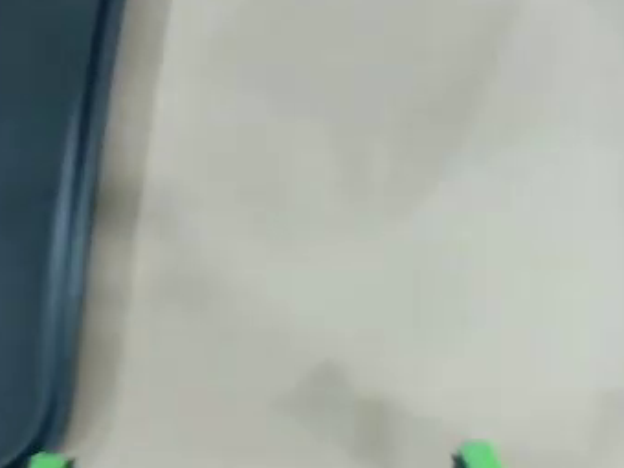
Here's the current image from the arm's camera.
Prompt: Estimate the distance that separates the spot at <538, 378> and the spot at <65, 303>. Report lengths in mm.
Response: 169

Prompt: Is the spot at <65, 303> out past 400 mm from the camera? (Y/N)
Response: N

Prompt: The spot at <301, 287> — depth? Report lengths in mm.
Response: 225

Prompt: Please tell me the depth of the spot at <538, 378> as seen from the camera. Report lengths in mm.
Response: 218

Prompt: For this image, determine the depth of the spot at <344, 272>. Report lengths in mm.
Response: 224

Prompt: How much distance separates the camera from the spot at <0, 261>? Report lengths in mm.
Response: 230

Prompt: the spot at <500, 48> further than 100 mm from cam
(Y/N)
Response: Y

